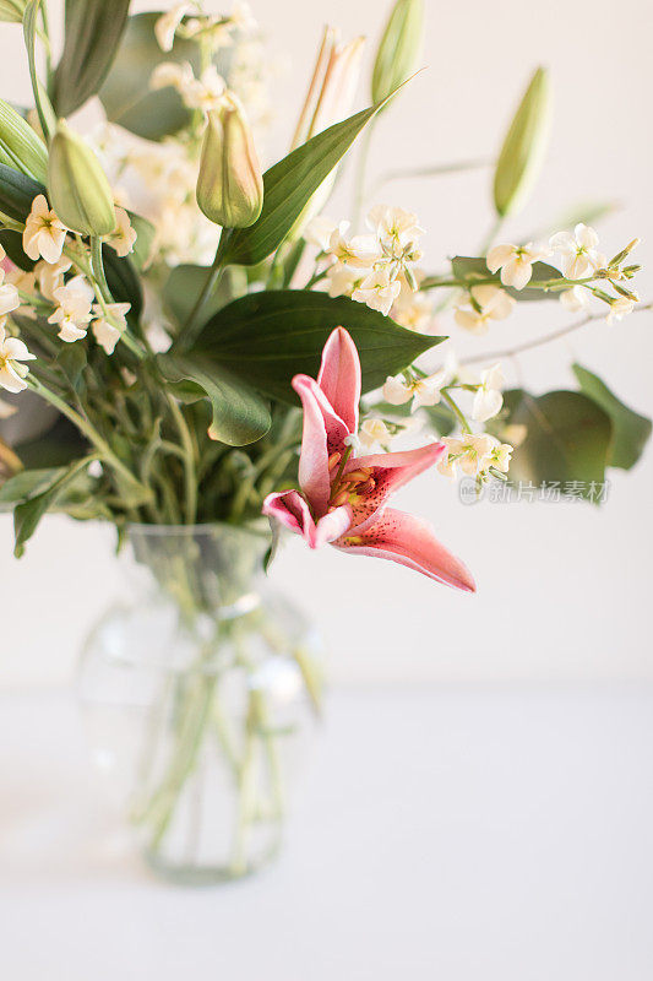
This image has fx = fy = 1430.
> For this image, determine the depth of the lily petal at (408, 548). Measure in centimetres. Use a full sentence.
The lily petal at (408, 548) is at a depth of 70.3 cm.
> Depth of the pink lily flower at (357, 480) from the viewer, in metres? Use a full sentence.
The pink lily flower at (357, 480) appears at a camera distance of 0.710 m.
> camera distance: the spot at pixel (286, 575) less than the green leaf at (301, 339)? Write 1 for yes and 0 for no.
0
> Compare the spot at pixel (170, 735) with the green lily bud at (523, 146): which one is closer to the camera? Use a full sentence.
Comparing how far the spot at pixel (170, 735) and the green lily bud at (523, 146) are from the camera, the nearer is the green lily bud at (523, 146).
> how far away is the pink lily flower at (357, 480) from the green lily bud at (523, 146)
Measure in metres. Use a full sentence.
The 3D distance between the green lily bud at (523, 146) and the pink lily flower at (357, 480) comes to 0.270 m.
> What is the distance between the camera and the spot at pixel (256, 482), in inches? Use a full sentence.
Seen from the camera, the spot at pixel (256, 482) lies at a depth of 36.1 in.
